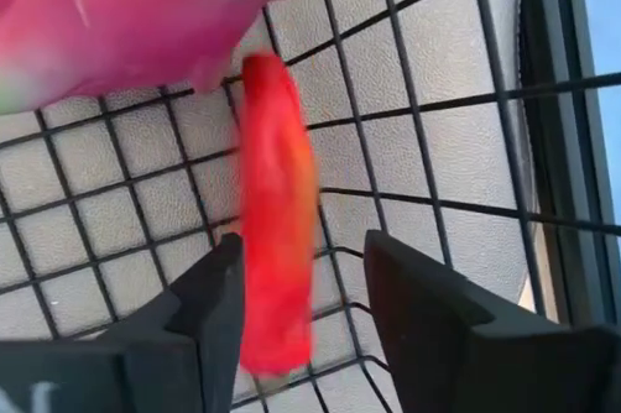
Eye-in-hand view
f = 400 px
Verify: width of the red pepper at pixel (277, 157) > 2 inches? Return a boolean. false
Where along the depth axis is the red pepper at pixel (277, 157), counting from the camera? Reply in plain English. From where the picture was taken, the red pepper at pixel (277, 157) is about 5.6 inches away.
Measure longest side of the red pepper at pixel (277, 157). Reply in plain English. Lengthwise, the red pepper at pixel (277, 157) comes in at around 4.8 inches.
